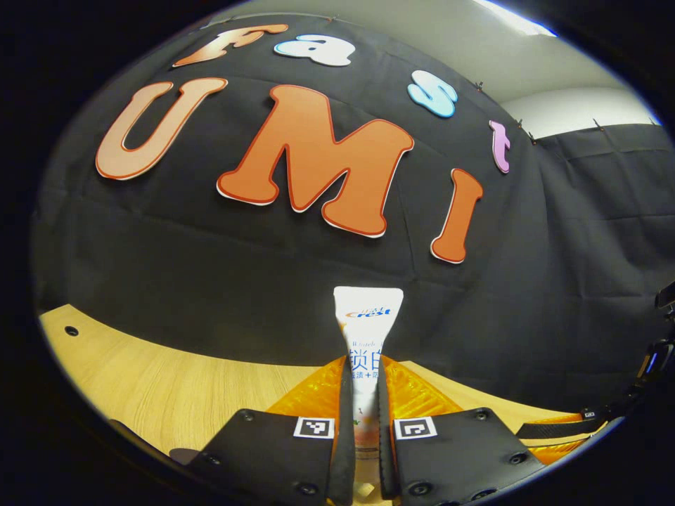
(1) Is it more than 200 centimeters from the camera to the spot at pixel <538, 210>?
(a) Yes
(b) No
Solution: (b)
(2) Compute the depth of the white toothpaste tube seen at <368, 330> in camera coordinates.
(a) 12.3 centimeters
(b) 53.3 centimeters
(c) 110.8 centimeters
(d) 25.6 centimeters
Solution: (a)
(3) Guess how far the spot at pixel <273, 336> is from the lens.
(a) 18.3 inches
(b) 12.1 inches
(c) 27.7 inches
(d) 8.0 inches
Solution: (a)
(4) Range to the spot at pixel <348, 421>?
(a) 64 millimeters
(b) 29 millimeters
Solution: (a)
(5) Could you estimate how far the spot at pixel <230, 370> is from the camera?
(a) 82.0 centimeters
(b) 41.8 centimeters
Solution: (b)
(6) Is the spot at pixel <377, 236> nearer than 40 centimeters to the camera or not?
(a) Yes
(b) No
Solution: (b)
